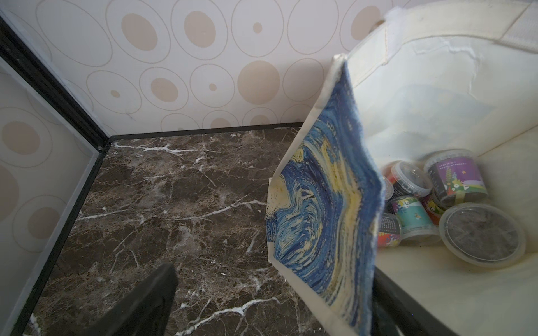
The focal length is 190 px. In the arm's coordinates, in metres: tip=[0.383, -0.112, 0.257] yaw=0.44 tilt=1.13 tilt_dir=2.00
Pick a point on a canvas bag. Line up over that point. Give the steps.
Canvas bag: at (443, 69)
Going straight down, the gripper lands at: (263, 308)
Error right in the image ≈ 0.219 m
Error up in the image ≈ 0.211 m
Image right, in the arm's axes = (cos(yaw), sin(yaw)) = (cos(0.44), sin(0.44)) = (0.905, 0.426)
Image up, in the arm's axes = (-sin(yaw), cos(yaw)) = (-0.426, 0.905)
Move = error right × image right + error up × image up = 0.219 × (0.905, 0.426) + 0.211 × (-0.426, 0.905) = (0.108, 0.284) m
New position = tip + move = (0.383, -0.112) + (0.108, 0.284) = (0.491, 0.172) m
Distance to move = √(0.108² + 0.284²) = 0.304 m
Lined up before the move (within 0.02 m)? 0.304 ≥ 0.02, so no
